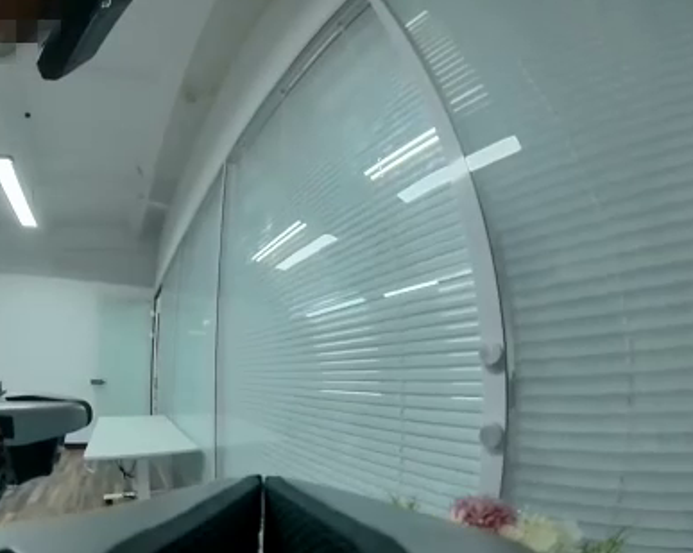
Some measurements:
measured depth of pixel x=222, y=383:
3.3 ft
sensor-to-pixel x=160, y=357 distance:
7.8 ft
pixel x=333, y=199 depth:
2.3 ft
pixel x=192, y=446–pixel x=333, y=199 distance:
4.4 ft
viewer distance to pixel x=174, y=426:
4.7 ft
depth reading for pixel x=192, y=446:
3.5 ft
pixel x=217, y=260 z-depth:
4.2 ft
